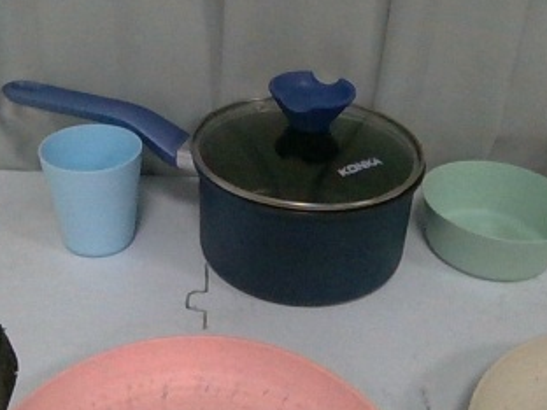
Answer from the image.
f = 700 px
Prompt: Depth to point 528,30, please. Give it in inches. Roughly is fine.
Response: 22

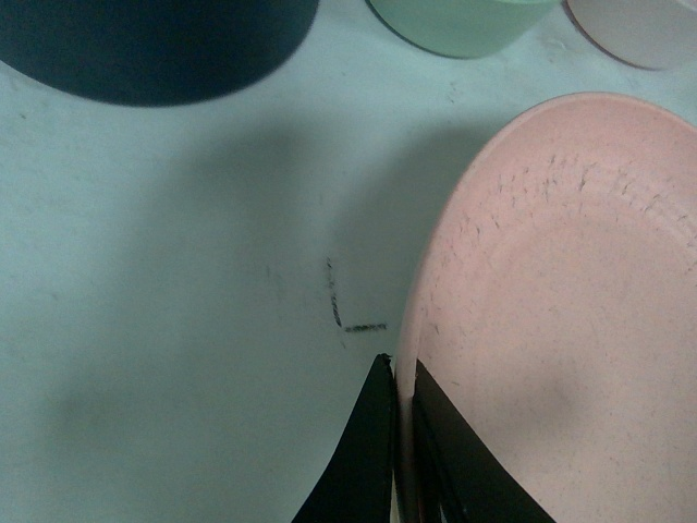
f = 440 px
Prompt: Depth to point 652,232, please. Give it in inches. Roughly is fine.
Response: 7

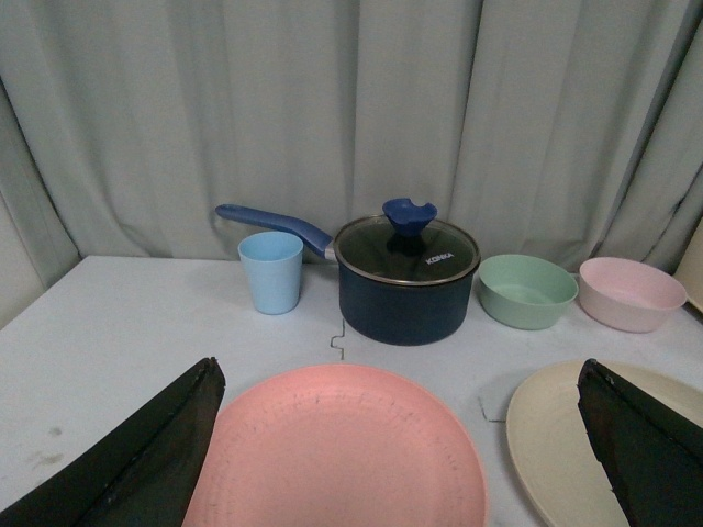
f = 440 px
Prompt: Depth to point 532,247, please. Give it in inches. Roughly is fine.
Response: 25

